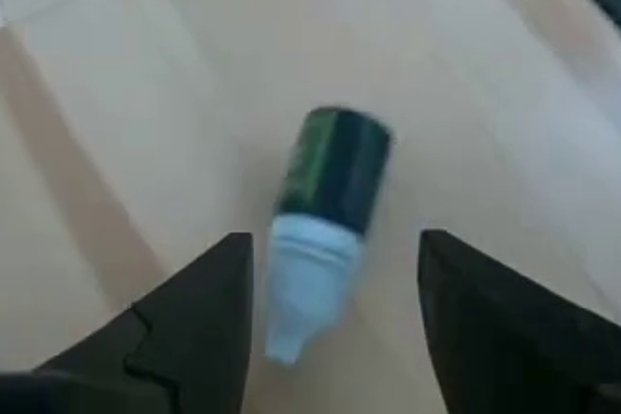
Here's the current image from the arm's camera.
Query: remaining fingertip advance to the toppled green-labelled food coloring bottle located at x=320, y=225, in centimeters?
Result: 0.7 cm
